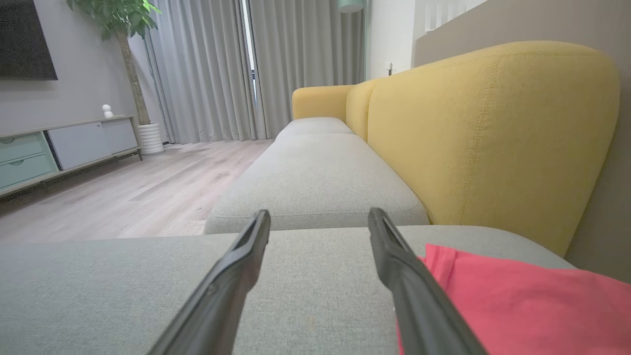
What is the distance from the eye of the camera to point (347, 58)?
3178 millimetres

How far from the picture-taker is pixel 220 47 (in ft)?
10.31

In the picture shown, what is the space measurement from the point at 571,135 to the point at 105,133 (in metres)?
3.01

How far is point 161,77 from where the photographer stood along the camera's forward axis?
10.725 feet

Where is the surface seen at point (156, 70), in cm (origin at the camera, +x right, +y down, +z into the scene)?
(-218.2, -172.2, 324.3)

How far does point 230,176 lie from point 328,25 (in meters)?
2.43

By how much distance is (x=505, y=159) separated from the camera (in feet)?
1.51

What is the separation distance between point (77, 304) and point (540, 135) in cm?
74.7

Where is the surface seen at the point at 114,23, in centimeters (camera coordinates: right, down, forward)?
(-211.4, -182.2, 242.4)

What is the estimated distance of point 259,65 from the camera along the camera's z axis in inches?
126.97

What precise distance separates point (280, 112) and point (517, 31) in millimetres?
3051

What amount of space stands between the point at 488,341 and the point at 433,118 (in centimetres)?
56.1

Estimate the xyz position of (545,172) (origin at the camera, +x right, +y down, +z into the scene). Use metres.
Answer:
(0.445, -0.048, 0.458)

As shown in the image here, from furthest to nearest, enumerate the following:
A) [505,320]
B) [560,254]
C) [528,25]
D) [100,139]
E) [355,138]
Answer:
[100,139] → [355,138] → [528,25] → [560,254] → [505,320]

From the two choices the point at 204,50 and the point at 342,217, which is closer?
the point at 342,217

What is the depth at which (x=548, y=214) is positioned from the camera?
0.49 m

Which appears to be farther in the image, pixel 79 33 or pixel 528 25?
pixel 79 33

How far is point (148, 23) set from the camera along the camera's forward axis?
2.57 meters

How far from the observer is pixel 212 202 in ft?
4.88

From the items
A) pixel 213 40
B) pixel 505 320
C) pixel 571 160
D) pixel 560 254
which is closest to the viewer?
pixel 505 320

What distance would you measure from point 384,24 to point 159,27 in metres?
2.88

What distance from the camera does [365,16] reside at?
9.608 ft

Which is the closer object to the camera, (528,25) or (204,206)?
(528,25)
